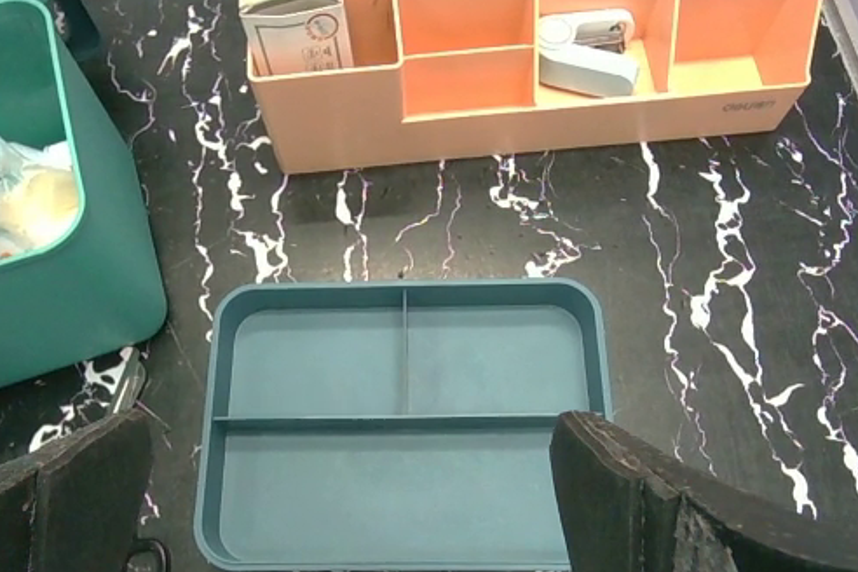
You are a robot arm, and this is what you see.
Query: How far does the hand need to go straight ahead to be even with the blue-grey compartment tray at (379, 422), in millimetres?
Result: 126mm
